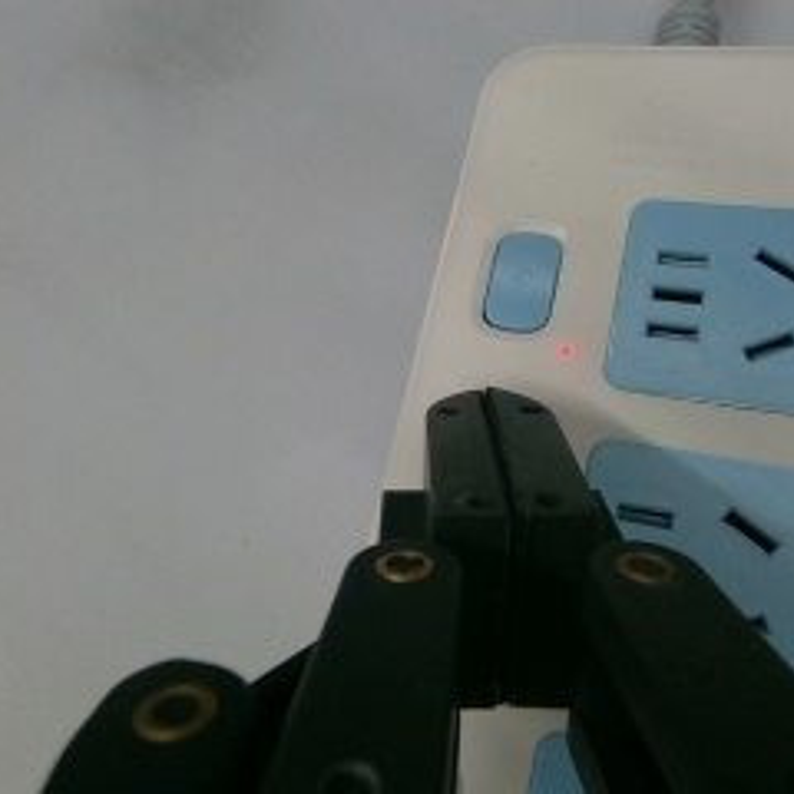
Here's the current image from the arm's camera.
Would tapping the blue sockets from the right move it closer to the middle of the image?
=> Yes
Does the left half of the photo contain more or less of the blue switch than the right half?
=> Less
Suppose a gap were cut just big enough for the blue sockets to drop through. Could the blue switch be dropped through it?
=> Yes
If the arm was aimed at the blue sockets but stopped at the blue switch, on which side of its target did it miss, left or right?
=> Left
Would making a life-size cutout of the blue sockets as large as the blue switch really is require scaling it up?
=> No
